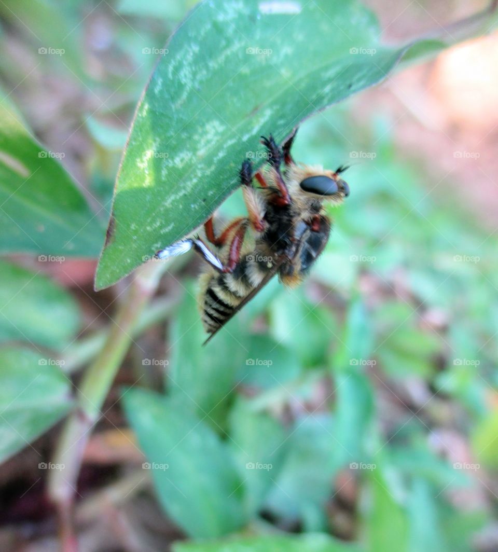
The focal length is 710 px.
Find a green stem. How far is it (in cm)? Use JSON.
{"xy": [100, 336], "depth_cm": 10.4}
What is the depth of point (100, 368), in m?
0.086
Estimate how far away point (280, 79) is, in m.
0.068
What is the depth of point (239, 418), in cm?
10.5
